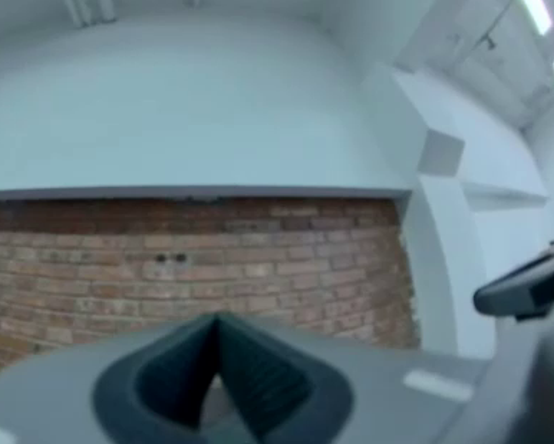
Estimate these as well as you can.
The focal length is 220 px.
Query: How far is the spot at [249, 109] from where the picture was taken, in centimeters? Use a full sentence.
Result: In camera coordinates, the spot at [249, 109] has a depth of 85.0 cm.
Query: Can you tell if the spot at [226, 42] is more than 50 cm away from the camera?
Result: yes
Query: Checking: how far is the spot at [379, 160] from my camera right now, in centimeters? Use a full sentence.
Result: The range from the camera to the spot at [379, 160] is 101.6 cm.
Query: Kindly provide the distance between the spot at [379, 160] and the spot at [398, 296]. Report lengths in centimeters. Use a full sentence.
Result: The spot at [379, 160] and the spot at [398, 296] sit about 62.3 cm from each other.
